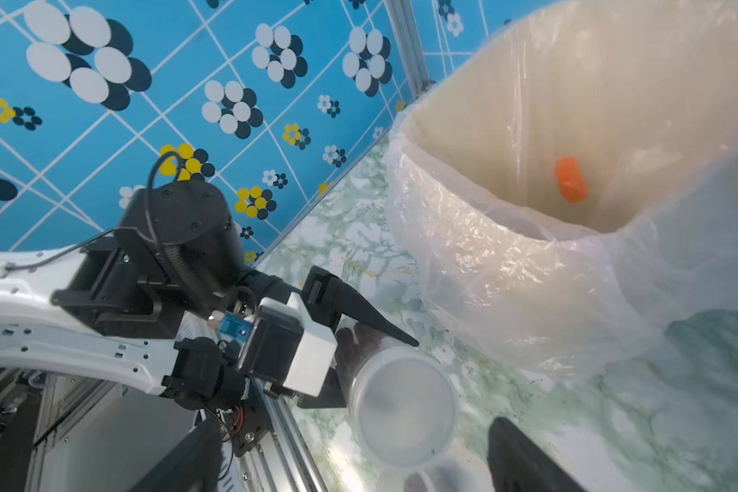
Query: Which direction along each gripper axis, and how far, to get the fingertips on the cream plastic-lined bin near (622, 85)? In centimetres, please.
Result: 23.5 cm to the right; 10.1 cm up; 23.7 cm forward
